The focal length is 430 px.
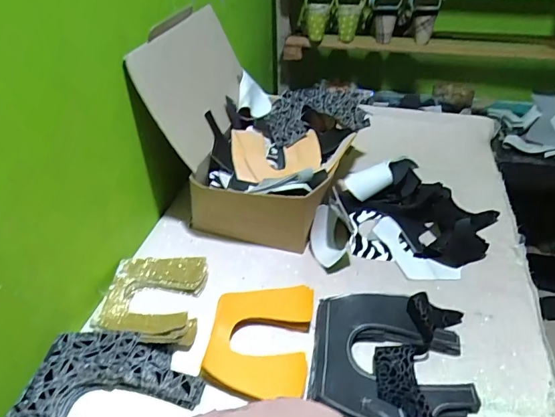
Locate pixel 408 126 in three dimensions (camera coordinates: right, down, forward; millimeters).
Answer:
(312, -194, 1026)

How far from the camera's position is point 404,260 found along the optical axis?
666mm

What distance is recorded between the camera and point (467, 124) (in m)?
0.99

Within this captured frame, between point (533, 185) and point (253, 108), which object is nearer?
point (253, 108)

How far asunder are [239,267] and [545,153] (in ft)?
2.91

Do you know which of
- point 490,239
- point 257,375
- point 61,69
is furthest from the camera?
point 490,239

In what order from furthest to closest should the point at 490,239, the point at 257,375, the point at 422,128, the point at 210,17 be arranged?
the point at 422,128 > the point at 210,17 > the point at 490,239 > the point at 257,375

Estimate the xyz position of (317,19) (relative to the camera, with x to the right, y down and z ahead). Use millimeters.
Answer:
(110, -515, 1176)

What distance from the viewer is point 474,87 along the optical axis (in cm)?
136.9

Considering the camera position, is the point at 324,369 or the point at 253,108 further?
the point at 253,108

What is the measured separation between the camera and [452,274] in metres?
0.65

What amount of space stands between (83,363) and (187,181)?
302 millimetres

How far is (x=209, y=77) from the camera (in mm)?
762

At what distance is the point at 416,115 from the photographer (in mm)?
1042

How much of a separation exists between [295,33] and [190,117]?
2.238 ft

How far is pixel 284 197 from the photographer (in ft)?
2.03

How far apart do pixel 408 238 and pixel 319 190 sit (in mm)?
181

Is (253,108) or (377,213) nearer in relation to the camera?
(377,213)

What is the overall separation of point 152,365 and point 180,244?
241 mm

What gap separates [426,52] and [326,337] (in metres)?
0.90

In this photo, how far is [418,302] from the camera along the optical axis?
0.56m

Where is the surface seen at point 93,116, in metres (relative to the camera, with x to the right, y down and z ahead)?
(-0.284, -0.141, 0.656)

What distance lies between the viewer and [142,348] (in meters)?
0.52
